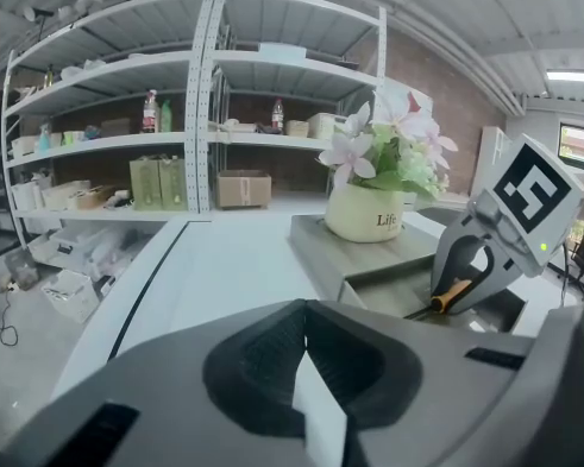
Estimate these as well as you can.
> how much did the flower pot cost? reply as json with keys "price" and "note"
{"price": null, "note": "can't tell the price from a photo"}
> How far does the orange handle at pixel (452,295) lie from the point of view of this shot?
Looks like 6.6 inches.
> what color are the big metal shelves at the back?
they're white.
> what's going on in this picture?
a wide-angle view from a gripper over a white table, with a second gripper at an orange-handled item near a pot of flowers, and storage shelves full of stuff behind.
